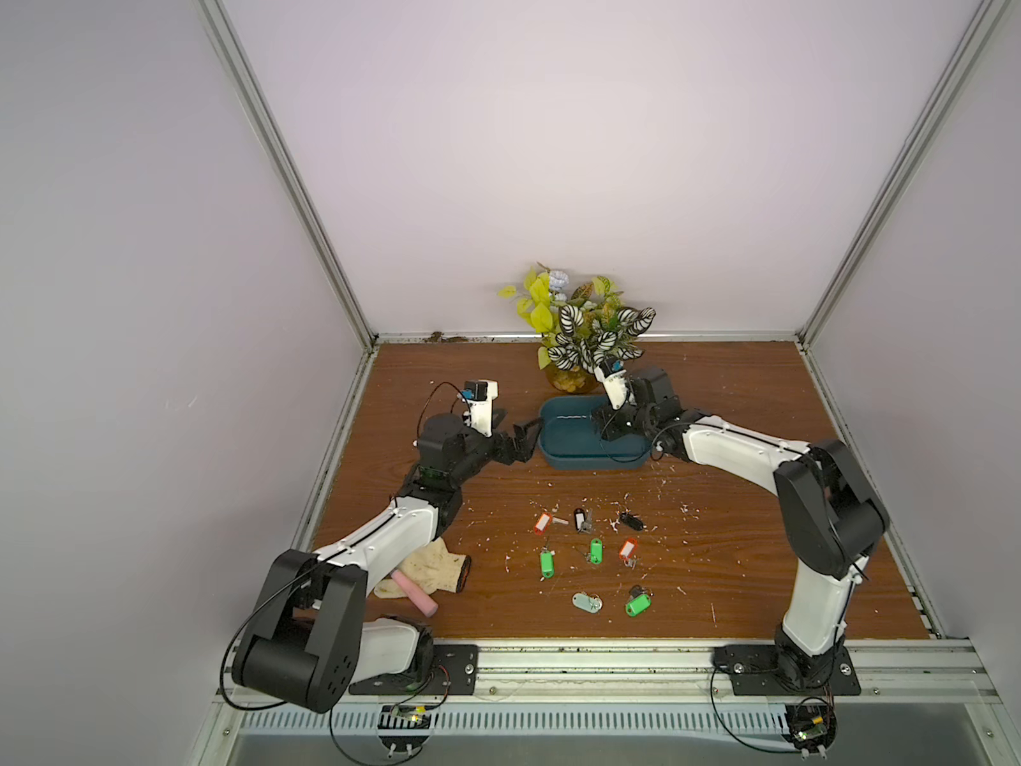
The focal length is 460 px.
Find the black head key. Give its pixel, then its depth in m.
(629, 520), 0.913 m
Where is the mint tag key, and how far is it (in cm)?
(582, 600), 82.0 cm
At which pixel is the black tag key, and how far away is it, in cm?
(581, 524), 90.9 cm
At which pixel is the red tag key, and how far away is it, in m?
(627, 552), 0.873 m
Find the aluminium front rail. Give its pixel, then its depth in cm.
(544, 673), 76.6 cm
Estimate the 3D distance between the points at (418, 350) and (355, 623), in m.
0.894
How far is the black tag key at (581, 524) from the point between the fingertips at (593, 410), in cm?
22.6
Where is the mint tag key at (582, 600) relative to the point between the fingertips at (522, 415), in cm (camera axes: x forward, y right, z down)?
-3.7, 10.9, 32.5
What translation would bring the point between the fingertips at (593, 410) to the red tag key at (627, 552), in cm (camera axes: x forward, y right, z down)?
-7.7, 6.0, 26.2
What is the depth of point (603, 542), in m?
0.891
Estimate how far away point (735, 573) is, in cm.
85.4
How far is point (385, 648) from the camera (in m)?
0.579
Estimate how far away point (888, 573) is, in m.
0.869
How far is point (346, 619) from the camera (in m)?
0.432
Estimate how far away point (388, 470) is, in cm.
100.4
